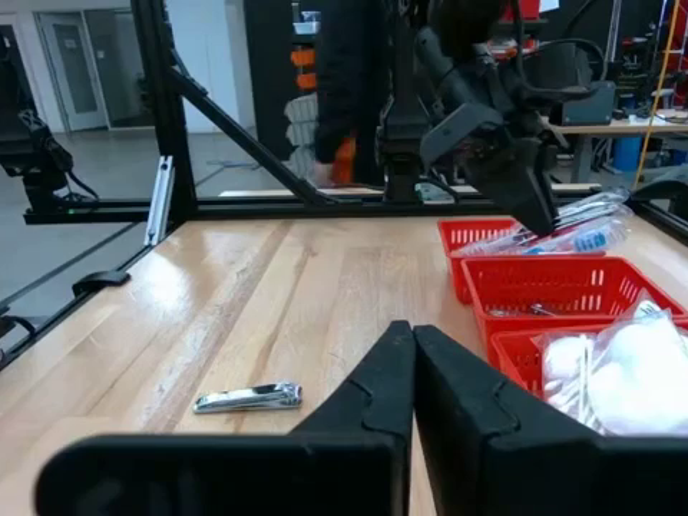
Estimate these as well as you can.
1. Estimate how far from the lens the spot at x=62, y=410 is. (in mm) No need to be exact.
358
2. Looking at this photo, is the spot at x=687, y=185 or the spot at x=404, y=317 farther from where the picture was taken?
spot at x=687, y=185
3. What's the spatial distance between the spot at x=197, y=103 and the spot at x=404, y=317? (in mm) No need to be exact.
480
